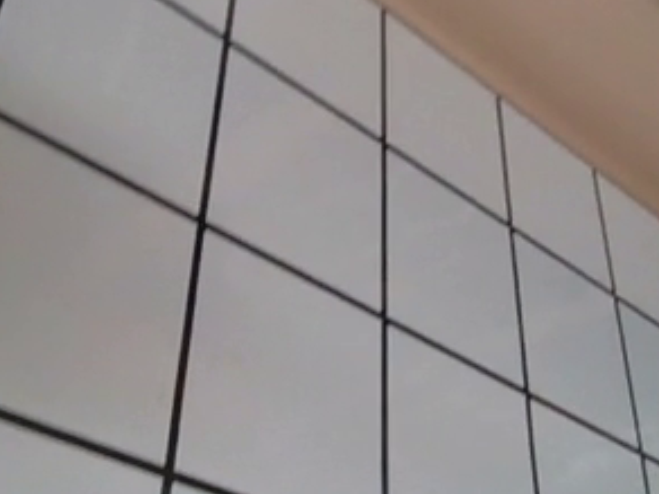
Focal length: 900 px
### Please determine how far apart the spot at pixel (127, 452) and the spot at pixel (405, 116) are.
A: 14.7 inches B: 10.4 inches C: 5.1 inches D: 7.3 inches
B

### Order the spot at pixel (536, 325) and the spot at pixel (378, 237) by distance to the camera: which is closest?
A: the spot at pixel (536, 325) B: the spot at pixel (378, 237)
B

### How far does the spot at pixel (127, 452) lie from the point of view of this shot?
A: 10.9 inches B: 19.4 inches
A

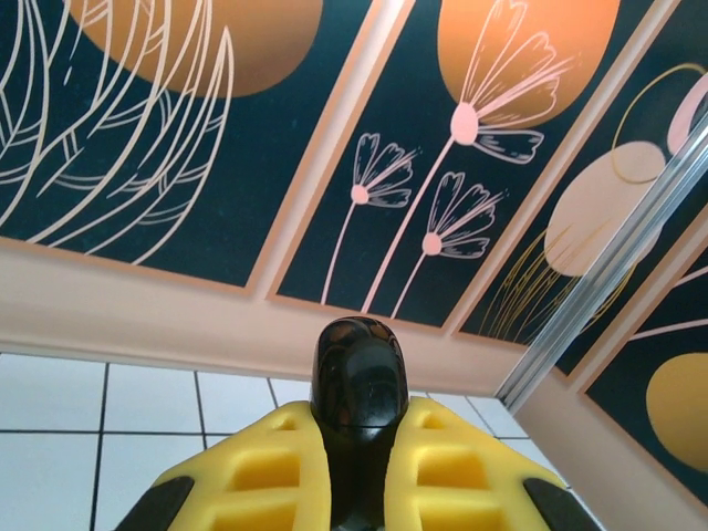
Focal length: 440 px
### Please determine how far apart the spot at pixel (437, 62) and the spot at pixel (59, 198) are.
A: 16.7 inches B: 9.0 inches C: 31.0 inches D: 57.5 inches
A

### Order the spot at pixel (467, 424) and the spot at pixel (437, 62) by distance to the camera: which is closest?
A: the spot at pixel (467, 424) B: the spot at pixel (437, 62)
A

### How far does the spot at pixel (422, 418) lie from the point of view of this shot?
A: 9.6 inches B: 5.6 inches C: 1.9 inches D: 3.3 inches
D

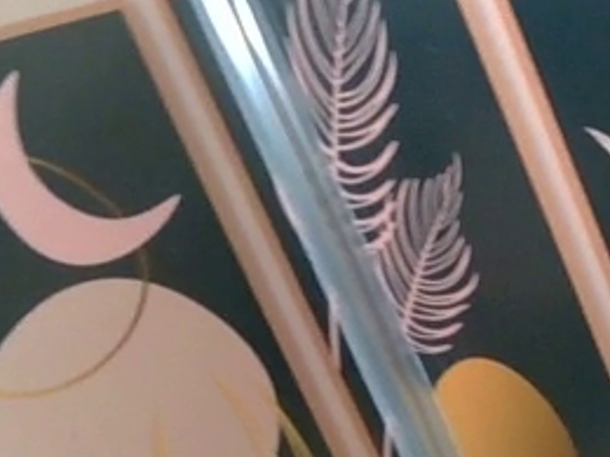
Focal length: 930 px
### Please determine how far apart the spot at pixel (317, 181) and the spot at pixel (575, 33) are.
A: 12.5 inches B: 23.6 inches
A

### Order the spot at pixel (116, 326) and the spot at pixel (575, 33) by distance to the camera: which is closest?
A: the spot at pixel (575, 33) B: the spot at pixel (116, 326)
A

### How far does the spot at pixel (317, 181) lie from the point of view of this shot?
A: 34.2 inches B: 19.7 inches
A

